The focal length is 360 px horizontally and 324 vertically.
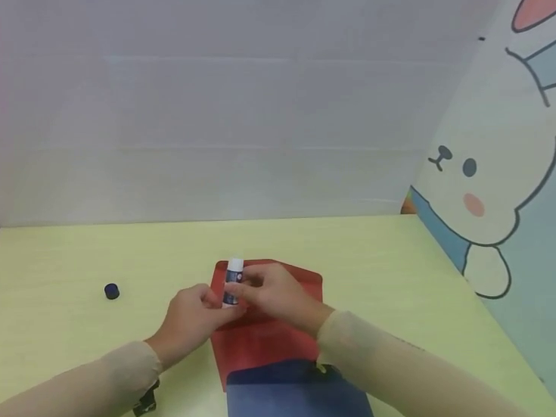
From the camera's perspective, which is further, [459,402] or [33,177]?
[33,177]

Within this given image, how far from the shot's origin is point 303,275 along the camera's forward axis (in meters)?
0.740

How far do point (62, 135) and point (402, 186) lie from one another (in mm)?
743

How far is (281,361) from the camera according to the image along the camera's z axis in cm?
58.9

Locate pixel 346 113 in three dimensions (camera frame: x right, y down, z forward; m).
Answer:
(0.129, -0.206, 0.740)

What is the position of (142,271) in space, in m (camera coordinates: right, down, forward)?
(-0.269, 0.139, 0.683)

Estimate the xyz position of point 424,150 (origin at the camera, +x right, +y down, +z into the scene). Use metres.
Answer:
(0.307, -0.139, 0.848)

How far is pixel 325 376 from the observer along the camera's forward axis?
0.596m

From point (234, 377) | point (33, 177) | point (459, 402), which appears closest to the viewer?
point (459, 402)

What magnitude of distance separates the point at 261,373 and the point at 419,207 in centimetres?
56.3

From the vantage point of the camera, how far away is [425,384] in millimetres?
423

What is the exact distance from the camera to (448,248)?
839 millimetres

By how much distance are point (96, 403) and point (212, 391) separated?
0.228 metres

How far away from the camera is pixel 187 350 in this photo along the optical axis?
45.8cm

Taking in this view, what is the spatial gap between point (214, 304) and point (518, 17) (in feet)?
2.229

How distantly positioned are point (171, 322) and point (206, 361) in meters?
0.156

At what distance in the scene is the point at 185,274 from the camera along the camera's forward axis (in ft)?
2.287

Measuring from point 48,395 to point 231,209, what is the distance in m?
0.516

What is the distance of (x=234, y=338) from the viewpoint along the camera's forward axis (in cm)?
61.7

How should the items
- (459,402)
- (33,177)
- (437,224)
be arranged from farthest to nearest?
(437,224), (33,177), (459,402)

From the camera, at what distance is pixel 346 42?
664 millimetres

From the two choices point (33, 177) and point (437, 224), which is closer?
point (33, 177)
